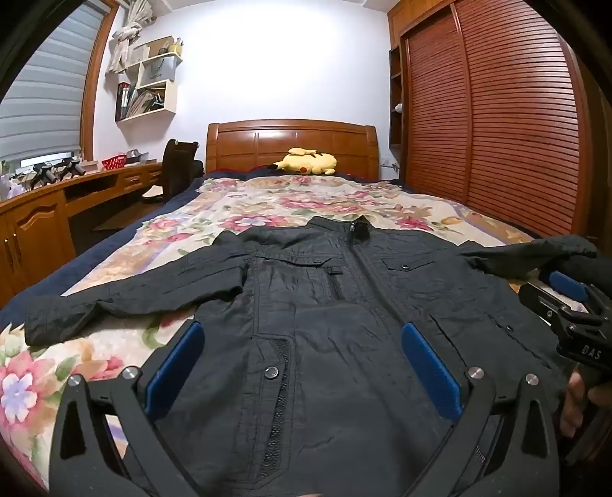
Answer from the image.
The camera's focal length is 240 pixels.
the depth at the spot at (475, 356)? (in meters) roughly 0.182 m
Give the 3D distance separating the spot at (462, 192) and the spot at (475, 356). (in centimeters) roughly 117.3 cm
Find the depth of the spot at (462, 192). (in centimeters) roughly 103.1 cm
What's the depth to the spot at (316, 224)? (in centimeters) roughly 61.1 cm
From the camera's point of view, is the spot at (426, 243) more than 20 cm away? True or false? true
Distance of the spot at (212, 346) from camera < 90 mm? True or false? false
